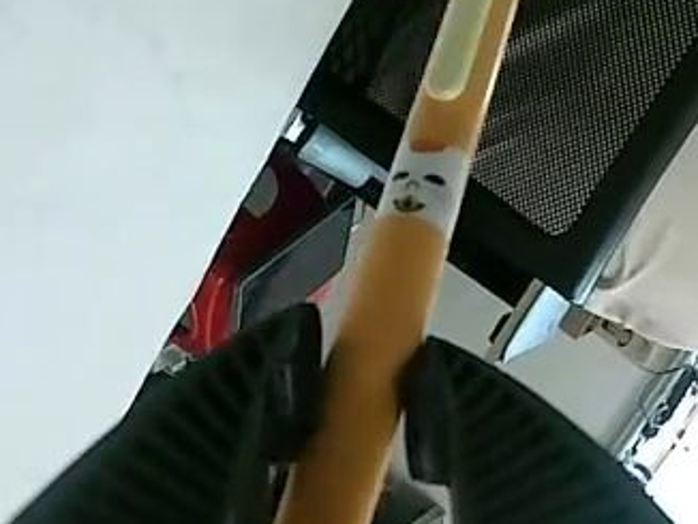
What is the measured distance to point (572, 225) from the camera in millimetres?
668

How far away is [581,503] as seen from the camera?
0.327 feet

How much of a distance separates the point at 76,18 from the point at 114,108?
61mm

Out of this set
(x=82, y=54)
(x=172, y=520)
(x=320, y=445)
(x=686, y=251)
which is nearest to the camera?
(x=172, y=520)

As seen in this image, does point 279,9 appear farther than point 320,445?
Yes

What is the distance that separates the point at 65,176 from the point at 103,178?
0.025m

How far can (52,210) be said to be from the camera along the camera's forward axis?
0.466 m

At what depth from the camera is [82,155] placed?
1.498ft

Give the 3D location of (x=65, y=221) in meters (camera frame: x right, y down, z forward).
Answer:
(-0.138, -0.020, 0.479)

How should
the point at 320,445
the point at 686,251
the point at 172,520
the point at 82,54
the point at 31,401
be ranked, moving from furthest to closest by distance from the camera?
the point at 686,251
the point at 31,401
the point at 82,54
the point at 320,445
the point at 172,520

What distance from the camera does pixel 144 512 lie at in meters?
0.097

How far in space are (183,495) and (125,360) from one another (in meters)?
0.527

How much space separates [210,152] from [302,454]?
419 mm

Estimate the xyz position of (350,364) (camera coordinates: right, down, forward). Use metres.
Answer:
(0.000, 0.015, 0.138)

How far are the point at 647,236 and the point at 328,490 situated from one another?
30.76 inches

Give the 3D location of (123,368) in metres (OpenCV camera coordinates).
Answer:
(-0.141, 0.067, 0.618)

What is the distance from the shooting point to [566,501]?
10.0 cm

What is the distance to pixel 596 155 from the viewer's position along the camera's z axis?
2.166ft

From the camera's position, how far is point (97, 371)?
23.35 inches

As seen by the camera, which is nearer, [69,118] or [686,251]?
[69,118]

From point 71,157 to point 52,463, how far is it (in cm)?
25.4

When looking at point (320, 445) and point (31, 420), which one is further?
point (31, 420)

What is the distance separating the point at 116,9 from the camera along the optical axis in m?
0.410
